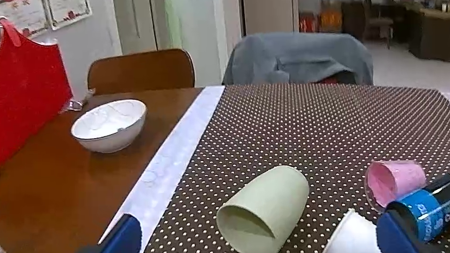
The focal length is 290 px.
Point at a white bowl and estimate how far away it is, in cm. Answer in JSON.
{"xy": [109, 124], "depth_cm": 56.8}
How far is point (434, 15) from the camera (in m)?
3.01
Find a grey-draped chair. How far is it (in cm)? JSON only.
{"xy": [297, 58], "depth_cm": 94.1}
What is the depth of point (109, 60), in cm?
92.7
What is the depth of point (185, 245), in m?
0.32
